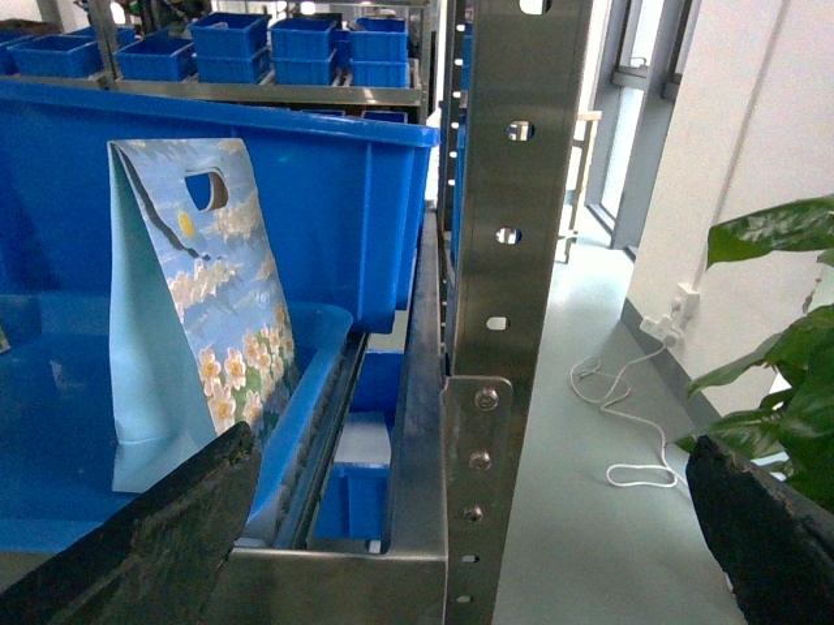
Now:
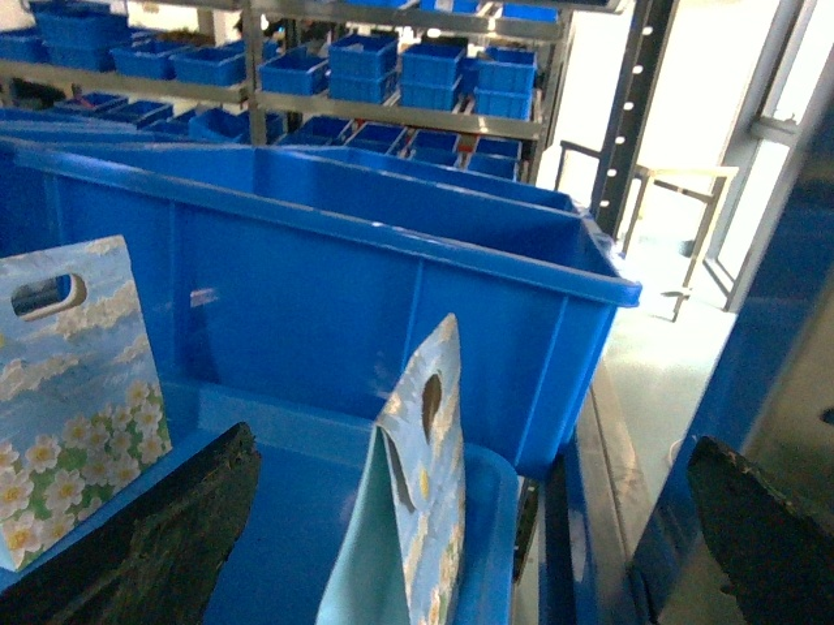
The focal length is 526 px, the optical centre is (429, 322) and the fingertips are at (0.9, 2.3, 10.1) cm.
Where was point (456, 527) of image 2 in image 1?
[274, 332]
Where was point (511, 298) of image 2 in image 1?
[323, 156]
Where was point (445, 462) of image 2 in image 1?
[243, 259]
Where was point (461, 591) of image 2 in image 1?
[292, 393]
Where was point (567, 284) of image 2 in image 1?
[366, 131]
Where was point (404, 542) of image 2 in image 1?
[165, 262]
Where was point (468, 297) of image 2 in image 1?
[288, 163]
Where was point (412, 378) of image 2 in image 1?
[171, 148]
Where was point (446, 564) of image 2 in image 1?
[257, 349]
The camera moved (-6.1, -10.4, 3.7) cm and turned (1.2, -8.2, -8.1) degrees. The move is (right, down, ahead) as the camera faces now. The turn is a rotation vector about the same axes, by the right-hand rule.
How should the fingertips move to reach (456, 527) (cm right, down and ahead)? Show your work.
In image 1: (274, 332)
Lens distortion: small
Without the rotation = (274, 332) rotated by (-1.2, 8.2, 8.1) degrees = (352, 326)
Disparity in y = 326 − 527 = -201 px
Pixels from centre = 326 − 322 = 4 px
Depth = (focal length × move down − pixels from centre × move ahead) ÷ disparity = (526 × (-10.4) − 4 × 3.7) ÷ (-201) = (-5470.4 − 14.8) ÷ (-201) = -5485.2 ÷ (-201) = 27.3 cm
Right of the camera ≈ 1.4 cm
Down from the camera ≈ 10.8 cm
Offset = (right, down, depth) − fingertips = (1.4, 10.8, 27.3) − (0.9, 2.3, 10.1) = (0.5, 8.5, 17.2) cm
Between the fingers? no
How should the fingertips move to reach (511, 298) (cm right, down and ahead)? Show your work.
In image 1: (323, 156)
Lens distortion: small
Without the rotation = (323, 156) rotated by (-1.2, 8.2, 8.1) degrees = (423, 163)
Disparity in y = 163 − 298 = -135 px
Pixels from centre = 163 − 322 = -159 px
Depth = (focal length × move down − pixels from centre × move ahead) ÷ disparity = (526 × (-10.4) − (-159) × 3.7) ÷ (-135) = (-5470.4 − (-588.3)) ÷ (-135) = -4882.1 ÷ (-135) = 36.2 cm
Right of the camera = (x − centre x) × depth ÷ focal length = (511 − 429) × 36.2 ÷ 526 = 5.6 cm
Down from the camera = (y − centre y) × depth ÷ focal length = (298 − 322) × 36.2 ÷ 526 = -1.7 cm
Offset = (right, down, depth) − fingertips = (5.6, -1.7, 36.2) − (0.9, 2.3, 10.1) = (4.7, -4.0, 26.1) cm
Between the fingers? no
